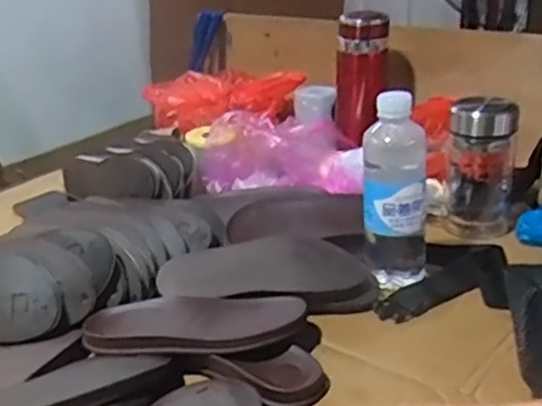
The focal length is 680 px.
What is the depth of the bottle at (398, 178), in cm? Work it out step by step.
Edge pixels: (394, 90), (394, 290)
Real span ≈ 20.6 cm
Span in the image = 290 - 90 = 200 px
Distance = focal length × real span / span in the image = 680 × 20.6 / 200 = 70.0 cm
